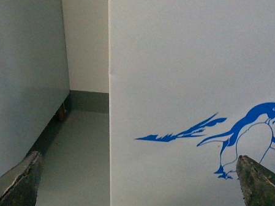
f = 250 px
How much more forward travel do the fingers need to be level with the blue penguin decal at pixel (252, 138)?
Around 0.162 m to go.
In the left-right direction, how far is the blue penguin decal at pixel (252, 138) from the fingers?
0.156 m to the right, roughly.
